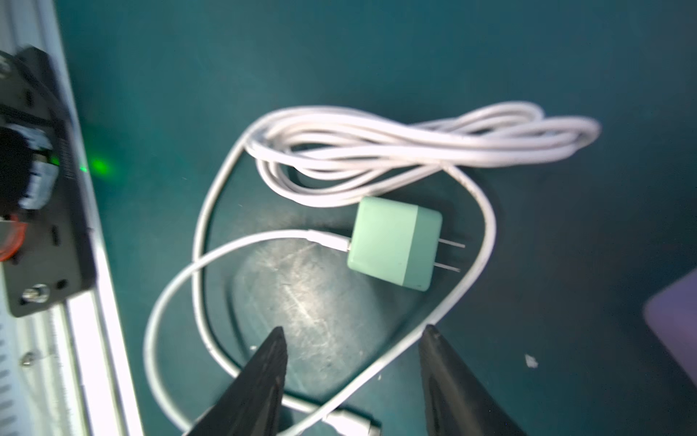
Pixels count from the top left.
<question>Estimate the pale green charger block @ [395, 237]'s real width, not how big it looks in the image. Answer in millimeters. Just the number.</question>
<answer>45</answer>
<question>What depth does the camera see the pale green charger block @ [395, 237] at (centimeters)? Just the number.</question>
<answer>13.1</answer>
